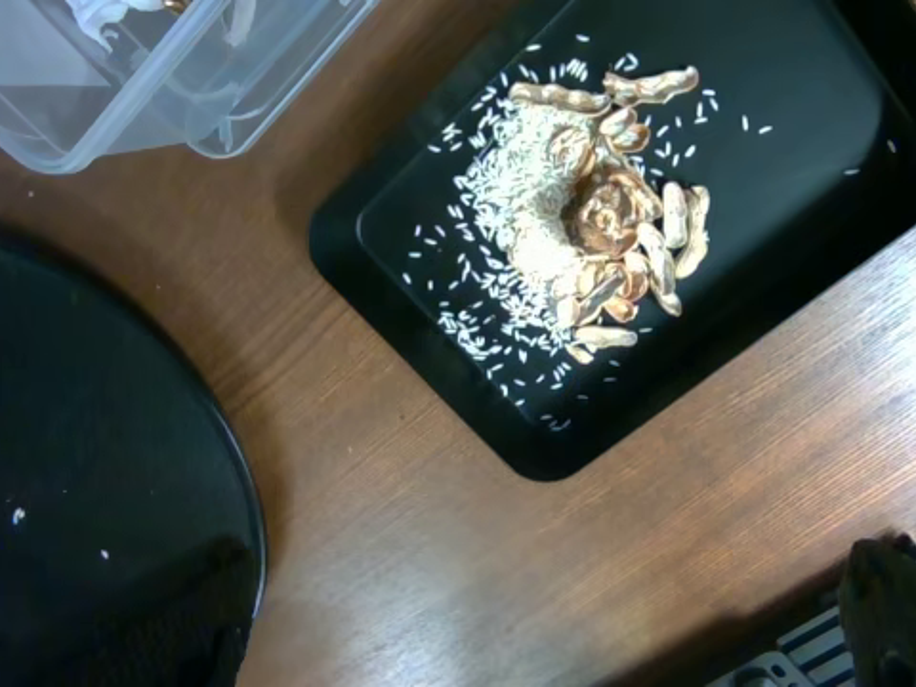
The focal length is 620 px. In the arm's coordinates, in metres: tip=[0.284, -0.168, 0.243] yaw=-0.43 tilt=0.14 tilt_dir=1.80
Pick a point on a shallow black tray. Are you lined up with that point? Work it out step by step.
Shallow black tray: pixel (823, 67)
Spot straight below the gripper: (588, 266)
Offset right in the image ≈ 0.107 m
Offset up in the image ≈ 0.096 m
Image right, in the arm's axes = (cos(yaw), sin(yaw)) = (cos(-0.43), sin(-0.43)) = (0.909, -0.417)
Image up, in the arm's axes = (-sin(yaw), cos(yaw)) = (0.417, 0.909)
Move = offset right × image right + offset up × image up = 0.107 × (0.909, -0.417) + 0.096 × (0.417, 0.909) = (0.137, 0.043) m
Target = tip + move = (0.284, -0.168) + (0.137, 0.043) = (0.421, -0.125) m
Length of the move = √(0.137² + 0.043²) = 0.144 m
Lined up (within 0.02 m)? 0.144 ≥ 0.02, so no
